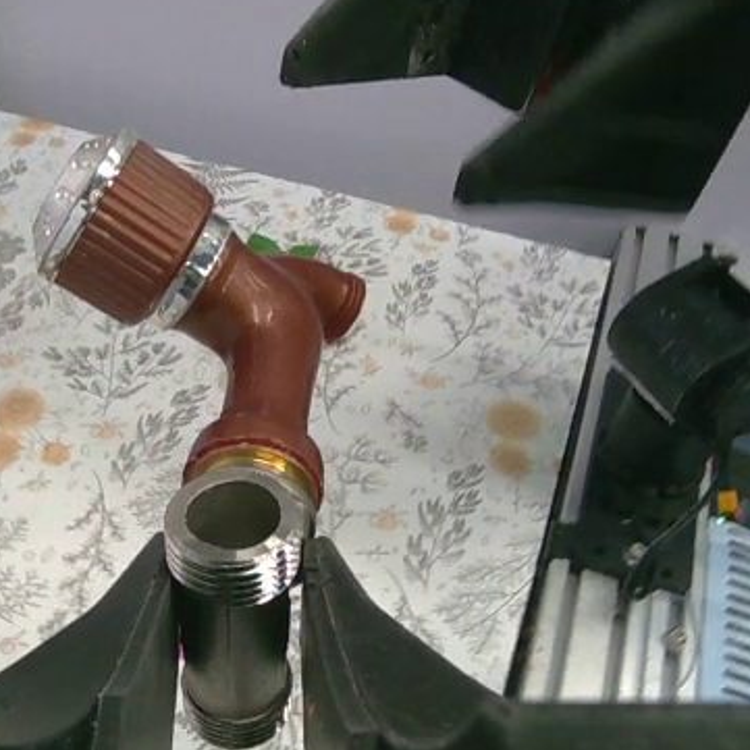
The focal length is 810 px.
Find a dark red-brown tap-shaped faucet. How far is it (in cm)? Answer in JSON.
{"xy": [131, 235], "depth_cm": 16.8}
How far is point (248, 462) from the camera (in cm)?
14.3
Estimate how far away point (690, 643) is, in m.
0.460
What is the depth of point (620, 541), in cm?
49.7
